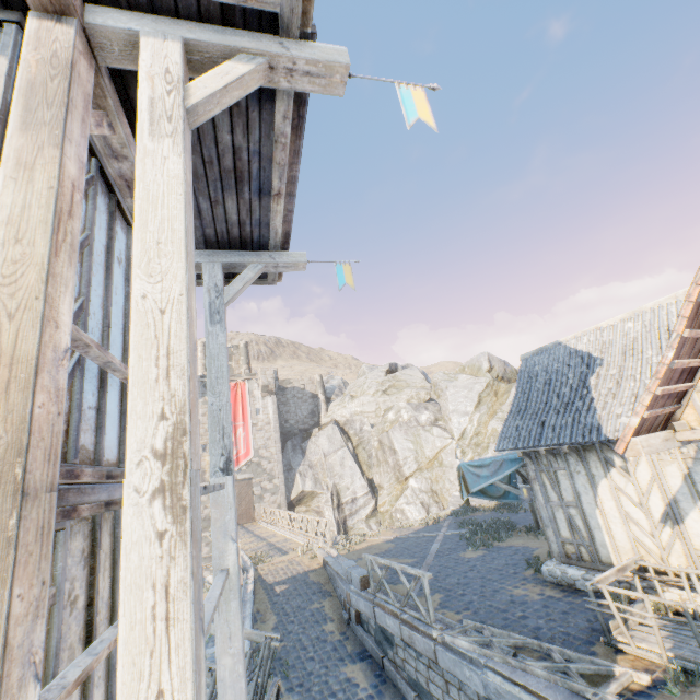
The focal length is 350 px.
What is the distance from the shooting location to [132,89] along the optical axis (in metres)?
2.85

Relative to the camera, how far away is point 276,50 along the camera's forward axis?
258cm

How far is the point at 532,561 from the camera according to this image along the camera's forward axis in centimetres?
1048

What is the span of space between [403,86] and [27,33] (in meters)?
2.58

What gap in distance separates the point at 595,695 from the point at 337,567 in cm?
1004

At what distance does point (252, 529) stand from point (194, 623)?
30.1 meters

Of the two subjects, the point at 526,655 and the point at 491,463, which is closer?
the point at 526,655

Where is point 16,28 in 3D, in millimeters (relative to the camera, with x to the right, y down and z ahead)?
(-2160, -2082, 2270)

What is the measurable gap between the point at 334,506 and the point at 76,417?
34469 millimetres

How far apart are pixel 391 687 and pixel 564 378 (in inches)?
363

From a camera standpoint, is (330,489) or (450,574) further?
(330,489)

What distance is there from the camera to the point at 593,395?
9086 mm

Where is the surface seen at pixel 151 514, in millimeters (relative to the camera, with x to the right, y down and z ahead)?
(-814, 675, 1435)

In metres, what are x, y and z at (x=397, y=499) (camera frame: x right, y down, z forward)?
(4.39, 13.78, 32.31)

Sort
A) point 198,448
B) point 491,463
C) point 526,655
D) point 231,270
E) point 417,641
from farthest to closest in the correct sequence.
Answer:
point 491,463, point 417,641, point 526,655, point 231,270, point 198,448

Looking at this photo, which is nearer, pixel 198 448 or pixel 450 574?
pixel 198 448

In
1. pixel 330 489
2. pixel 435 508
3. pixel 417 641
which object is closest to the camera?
pixel 417 641

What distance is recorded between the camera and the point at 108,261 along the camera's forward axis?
3.40 metres

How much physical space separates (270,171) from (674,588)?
34.3 feet

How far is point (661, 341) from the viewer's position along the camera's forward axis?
8266 millimetres

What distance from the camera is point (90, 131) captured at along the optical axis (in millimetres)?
2404

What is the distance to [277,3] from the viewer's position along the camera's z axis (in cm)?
245

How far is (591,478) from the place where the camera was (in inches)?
338
